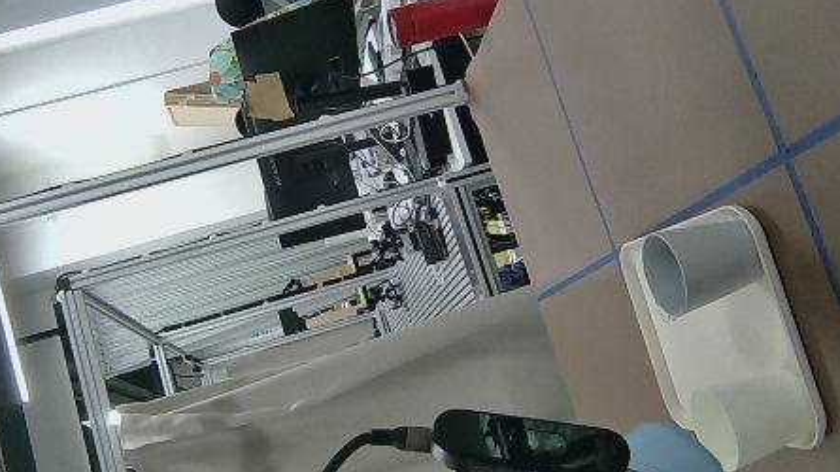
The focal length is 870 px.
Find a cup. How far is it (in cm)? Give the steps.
Position in the image: (697, 265)
Endpoints: (648, 280), (754, 245)
Span in pixels = sqrt((754 - 648)^2 + (280 - 245)^2) = 112 px
Real span: about 9.4 cm
Distance from the camera = focal length * real span / span in pixels = 870 * 9.4 / 112 = 73.0 cm
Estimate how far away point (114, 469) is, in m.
1.968
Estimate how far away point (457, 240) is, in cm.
213.7
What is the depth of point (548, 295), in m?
1.410
